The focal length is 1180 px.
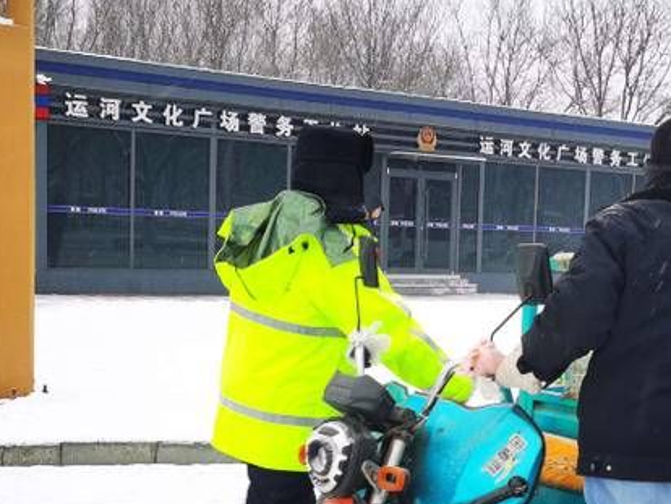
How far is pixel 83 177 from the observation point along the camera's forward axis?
21.4 metres

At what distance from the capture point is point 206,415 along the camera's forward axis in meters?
8.86

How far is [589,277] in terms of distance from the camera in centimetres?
300

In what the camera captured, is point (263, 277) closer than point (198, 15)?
Yes

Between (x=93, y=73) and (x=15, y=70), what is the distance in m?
12.2

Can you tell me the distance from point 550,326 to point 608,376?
0.24m

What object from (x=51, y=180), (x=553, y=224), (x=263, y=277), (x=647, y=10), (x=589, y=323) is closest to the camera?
(x=589, y=323)

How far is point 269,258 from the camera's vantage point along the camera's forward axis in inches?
147

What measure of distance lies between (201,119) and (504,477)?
1932 cm

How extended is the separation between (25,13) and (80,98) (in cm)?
1215

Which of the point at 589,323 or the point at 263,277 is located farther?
the point at 263,277

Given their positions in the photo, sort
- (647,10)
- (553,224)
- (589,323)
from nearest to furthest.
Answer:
1. (589,323)
2. (553,224)
3. (647,10)

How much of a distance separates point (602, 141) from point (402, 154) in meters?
5.23

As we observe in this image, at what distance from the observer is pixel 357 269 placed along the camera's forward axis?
12.1ft

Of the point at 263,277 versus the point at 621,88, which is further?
the point at 621,88

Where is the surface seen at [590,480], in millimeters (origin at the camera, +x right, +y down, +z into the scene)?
(699, 628, 3174)

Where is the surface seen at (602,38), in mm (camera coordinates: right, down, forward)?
(8543, -6877, 37809)

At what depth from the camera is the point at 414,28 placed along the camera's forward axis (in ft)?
138

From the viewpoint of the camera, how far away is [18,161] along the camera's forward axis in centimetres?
917

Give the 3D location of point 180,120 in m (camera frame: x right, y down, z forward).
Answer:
(-2.73, -2.33, 21.97)

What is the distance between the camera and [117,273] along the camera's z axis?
21.7 m

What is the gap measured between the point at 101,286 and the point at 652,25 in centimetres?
2238

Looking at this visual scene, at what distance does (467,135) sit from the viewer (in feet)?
82.5
